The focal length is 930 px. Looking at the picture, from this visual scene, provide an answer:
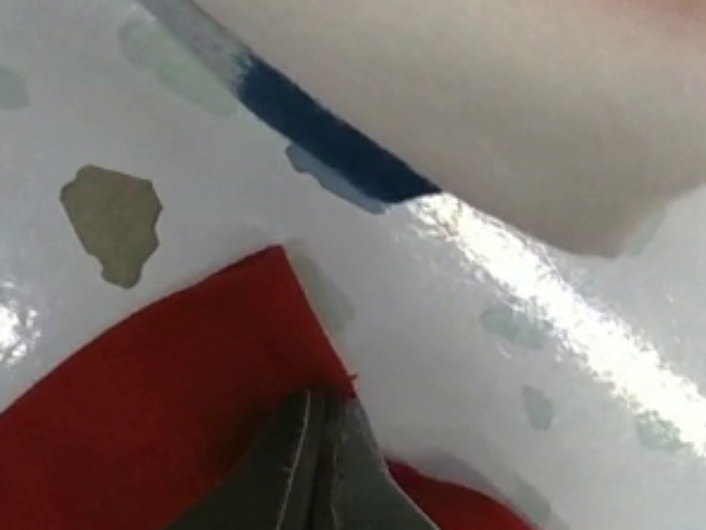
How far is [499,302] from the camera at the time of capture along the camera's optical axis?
0.155 metres

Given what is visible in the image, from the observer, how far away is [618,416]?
0.160 meters

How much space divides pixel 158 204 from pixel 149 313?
0.018 meters

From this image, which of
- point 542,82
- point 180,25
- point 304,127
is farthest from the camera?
point 180,25

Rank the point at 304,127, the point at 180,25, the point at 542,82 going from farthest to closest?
1. the point at 180,25
2. the point at 304,127
3. the point at 542,82

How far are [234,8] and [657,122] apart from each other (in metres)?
0.043

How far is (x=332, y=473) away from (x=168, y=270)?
0.184ft

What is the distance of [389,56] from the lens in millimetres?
90

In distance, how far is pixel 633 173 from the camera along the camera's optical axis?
92 millimetres

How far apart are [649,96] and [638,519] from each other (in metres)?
0.101

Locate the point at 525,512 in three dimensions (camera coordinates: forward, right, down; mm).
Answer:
(162, 30, 43)

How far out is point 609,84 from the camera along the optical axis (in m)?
0.087

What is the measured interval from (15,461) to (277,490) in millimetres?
70

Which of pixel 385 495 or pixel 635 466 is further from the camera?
pixel 635 466

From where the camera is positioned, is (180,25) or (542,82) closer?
(542,82)

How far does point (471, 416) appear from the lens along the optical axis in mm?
158

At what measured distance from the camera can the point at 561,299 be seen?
0.156 meters

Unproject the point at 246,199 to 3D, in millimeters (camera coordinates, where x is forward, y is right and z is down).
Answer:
(150, -17, -10)

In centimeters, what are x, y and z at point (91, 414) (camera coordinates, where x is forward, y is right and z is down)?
(15.3, -4.3, 2.4)

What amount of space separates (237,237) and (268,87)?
38 millimetres

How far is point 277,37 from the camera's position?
0.093m

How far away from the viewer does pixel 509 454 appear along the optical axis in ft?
0.525
